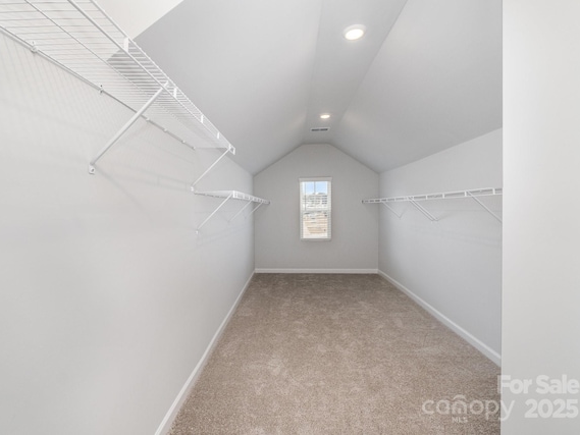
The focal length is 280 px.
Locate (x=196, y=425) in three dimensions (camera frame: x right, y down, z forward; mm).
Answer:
(-562, 1237, 1623)

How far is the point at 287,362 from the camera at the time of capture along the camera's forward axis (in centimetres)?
233

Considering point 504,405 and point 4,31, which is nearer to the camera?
point 4,31

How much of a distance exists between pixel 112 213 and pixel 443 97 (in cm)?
245

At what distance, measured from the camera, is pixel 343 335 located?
9.34 ft

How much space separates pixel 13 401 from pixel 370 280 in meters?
4.86

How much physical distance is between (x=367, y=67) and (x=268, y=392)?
271 cm

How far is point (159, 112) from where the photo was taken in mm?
1355

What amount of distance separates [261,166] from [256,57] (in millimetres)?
3163

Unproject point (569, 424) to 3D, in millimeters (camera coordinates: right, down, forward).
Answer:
(694, 516, 729)

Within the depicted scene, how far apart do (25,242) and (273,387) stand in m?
1.82

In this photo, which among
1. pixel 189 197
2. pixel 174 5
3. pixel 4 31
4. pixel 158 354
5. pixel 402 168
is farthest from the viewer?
pixel 402 168

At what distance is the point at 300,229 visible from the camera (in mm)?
5529

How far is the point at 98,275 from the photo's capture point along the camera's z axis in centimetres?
100

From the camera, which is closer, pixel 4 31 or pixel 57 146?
pixel 4 31

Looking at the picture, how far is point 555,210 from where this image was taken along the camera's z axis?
30.5 inches

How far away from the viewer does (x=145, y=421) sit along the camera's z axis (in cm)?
133

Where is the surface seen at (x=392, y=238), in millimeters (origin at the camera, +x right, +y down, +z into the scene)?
(1729, 362, 4800)

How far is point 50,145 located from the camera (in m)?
0.80

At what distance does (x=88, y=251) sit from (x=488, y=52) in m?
2.27

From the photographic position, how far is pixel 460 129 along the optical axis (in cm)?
256

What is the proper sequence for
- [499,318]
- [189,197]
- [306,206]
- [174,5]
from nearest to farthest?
[174,5] → [189,197] → [499,318] → [306,206]

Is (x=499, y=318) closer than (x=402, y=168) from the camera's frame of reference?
Yes
